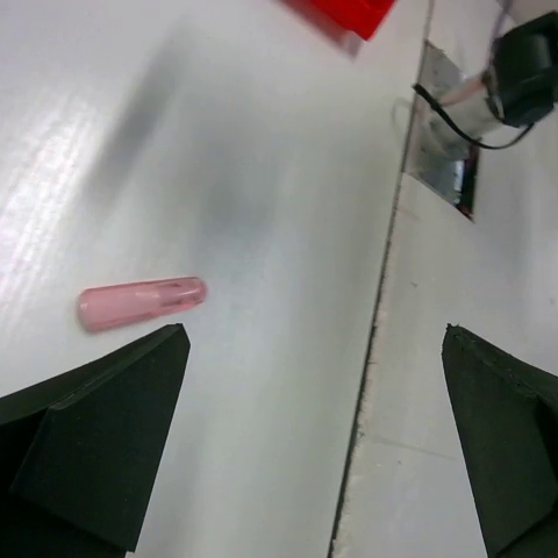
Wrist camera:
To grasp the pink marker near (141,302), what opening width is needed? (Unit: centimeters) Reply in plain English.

Measured across, the pink marker near (141,302) comes to 3 cm.

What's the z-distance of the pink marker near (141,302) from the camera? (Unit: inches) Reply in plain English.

From where the picture was taken, the pink marker near (141,302) is about 12 in away.

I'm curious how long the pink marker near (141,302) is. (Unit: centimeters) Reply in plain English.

The longest side of the pink marker near (141,302) is approximately 9 cm.

